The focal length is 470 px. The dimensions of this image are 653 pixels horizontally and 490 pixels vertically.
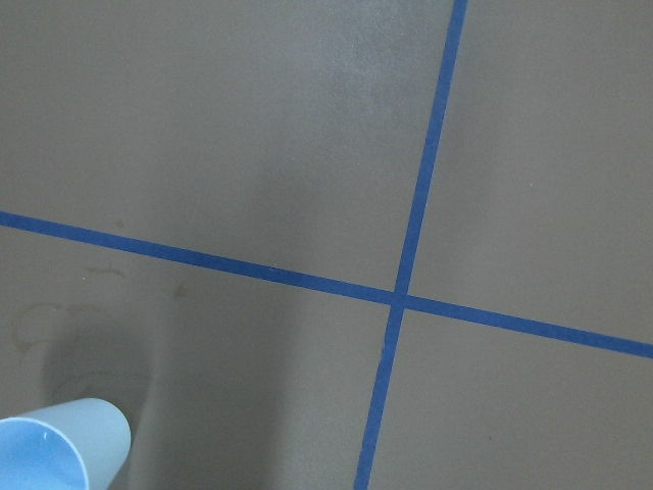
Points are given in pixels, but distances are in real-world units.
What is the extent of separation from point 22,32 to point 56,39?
0.026 m

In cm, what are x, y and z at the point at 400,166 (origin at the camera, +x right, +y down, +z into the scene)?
(5.3, -5.5, 34.1)

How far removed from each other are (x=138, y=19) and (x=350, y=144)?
0.182 meters

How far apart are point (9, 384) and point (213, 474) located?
15.7 centimetres

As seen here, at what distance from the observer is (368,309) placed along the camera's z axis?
335 millimetres

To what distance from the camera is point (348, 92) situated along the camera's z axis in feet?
1.129

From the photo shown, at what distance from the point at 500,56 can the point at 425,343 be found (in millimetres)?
217

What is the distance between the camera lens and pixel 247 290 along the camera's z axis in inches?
13.19

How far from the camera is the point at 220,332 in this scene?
0.333 meters

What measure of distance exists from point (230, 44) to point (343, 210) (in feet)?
0.486

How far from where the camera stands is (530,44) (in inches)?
13.67

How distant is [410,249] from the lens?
338 mm

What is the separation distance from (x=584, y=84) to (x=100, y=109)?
355mm

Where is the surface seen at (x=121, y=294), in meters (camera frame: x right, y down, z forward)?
(-0.145, 0.036, 0.334)

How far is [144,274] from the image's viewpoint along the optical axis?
335 mm

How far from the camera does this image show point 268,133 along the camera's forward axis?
0.342 m

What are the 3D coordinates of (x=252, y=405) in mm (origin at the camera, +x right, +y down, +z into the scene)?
(-52, 114, 330)

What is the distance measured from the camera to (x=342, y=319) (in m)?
0.334
